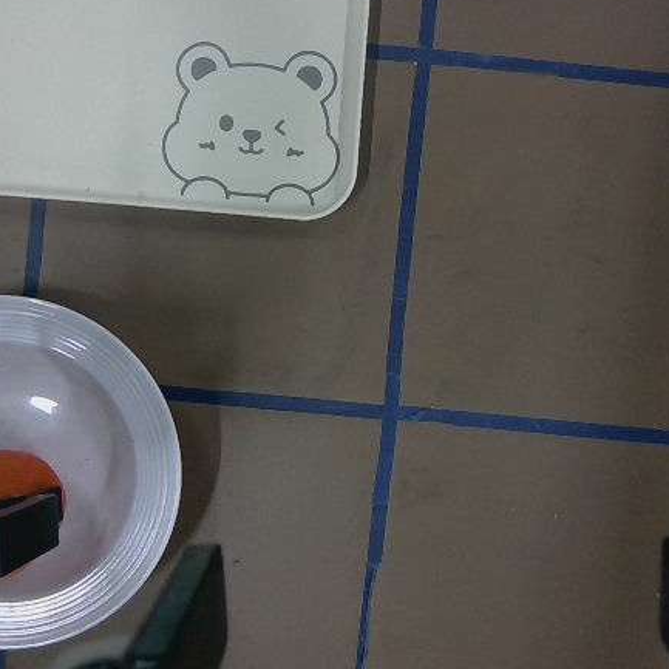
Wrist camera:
1. Left or right of the claw is the white round plate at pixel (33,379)? Answer in a sentence.
To bring the tool in line with the white round plate, nudge it left.
2. In gripper-forward terms, how far away is the white round plate from the tips? Answer in a sentence.
Measured along the approach axis, the fingertips are short of the white round plate by 12.0 inches.
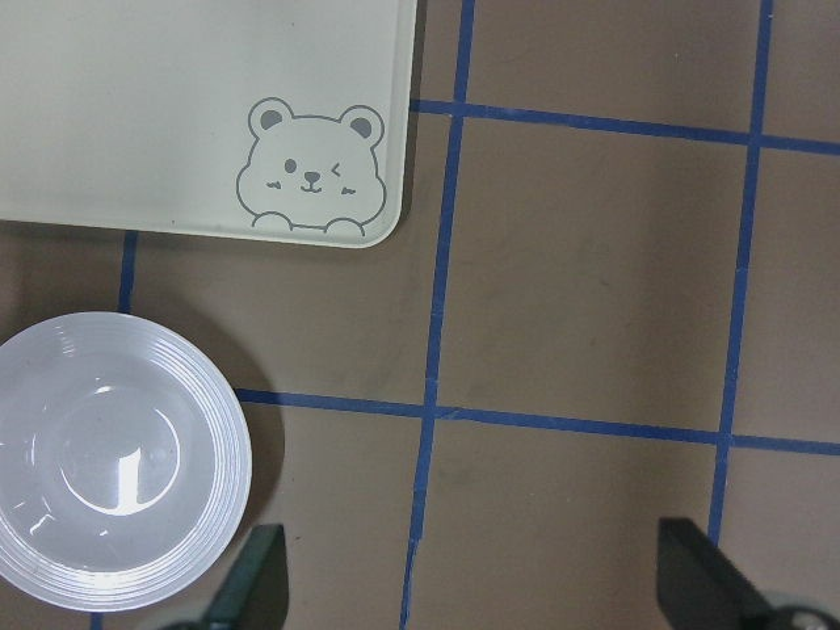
3. Left or right of the claw is the white round plate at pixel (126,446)? Answer in a sentence.
To bring the tool in line with the white round plate, nudge it left.
4. In gripper-forward terms, how far away is the white round plate from the tips? Answer in a sentence.
Measured along the approach axis, the fingertips are short of the white round plate by 12.3 inches.
